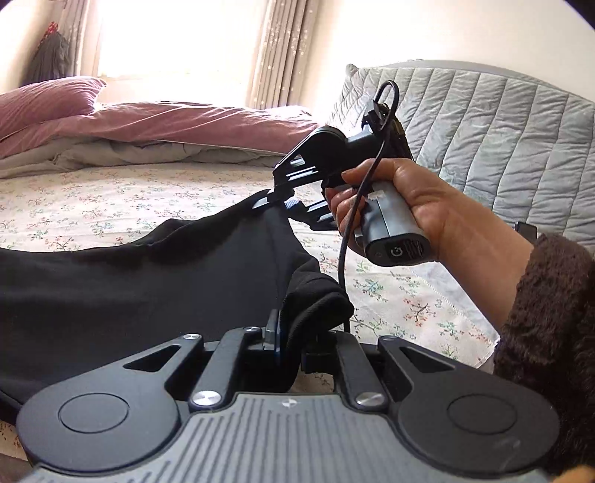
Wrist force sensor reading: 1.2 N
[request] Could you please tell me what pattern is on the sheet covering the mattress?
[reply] The sheet has a pattern of small flowers and leaves on a pale background.
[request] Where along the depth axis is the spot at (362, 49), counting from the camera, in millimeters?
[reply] 1525
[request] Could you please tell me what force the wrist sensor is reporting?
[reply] It is reporting 1.2 N.
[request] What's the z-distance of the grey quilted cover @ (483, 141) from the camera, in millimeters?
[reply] 761
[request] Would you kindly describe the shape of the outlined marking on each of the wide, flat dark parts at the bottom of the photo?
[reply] Each outlined marking is rounded, like a circle or an oval.
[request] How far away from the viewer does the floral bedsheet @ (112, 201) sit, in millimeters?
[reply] 450
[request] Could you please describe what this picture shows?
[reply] A hand in a fuzzy dark sleeve holds a handheld gripper device that is grasping black fabric over a bed, with another gripper's dark parts in the foreground.
